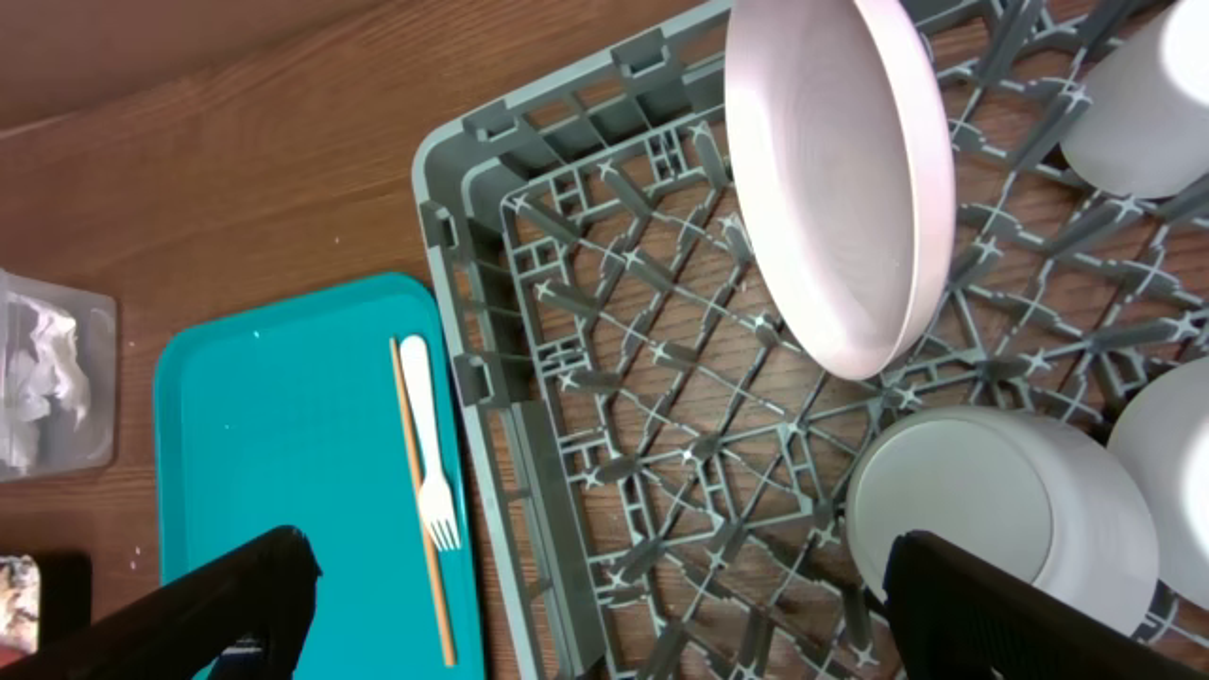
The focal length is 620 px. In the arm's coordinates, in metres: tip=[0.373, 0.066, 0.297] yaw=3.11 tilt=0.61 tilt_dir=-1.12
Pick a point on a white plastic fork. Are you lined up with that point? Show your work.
White plastic fork: pixel (439, 516)
Where the gripper would land if lowered vertically: (752, 444)
Offset right in the image ≈ -0.218 m
Offset up in the image ≈ -0.057 m
Image right, in the arm's axes = (cos(yaw), sin(yaw)) = (cos(3.11), sin(3.11)) = (-1.000, 0.032)
Image up, in the arm's axes = (-sin(yaw), cos(yaw)) = (-0.032, -1.000)
Move = offset right · image right + offset up · image up = -0.218 · (-1.000, 0.032) + (-0.057) · (-0.032, -1.000) = (0.220, 0.050) m
Goal = tip + move = (0.373, 0.066) + (0.220, 0.050) = (0.593, 0.116) m
Distance to move = √(0.220² + 0.050²) = 0.226 m
Lined up (within 0.02 m)? 0.226 ≥ 0.02, so no
